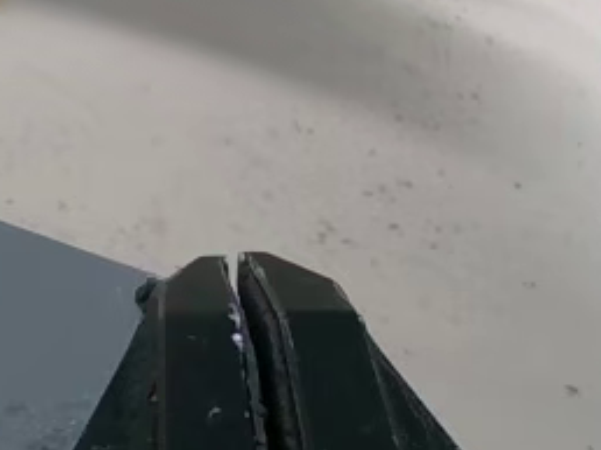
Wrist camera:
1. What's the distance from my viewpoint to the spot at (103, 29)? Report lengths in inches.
It's about 10.6 inches away.
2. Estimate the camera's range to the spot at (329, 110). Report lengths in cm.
It's roughly 28.0 centimetres from the lens.
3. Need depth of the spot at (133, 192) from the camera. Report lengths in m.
0.226 metres or so.
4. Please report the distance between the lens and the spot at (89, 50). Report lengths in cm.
25.9 centimetres, roughly.
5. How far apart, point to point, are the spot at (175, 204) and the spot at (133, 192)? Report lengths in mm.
About 11 millimetres.
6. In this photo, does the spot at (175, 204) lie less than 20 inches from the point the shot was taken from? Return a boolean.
true
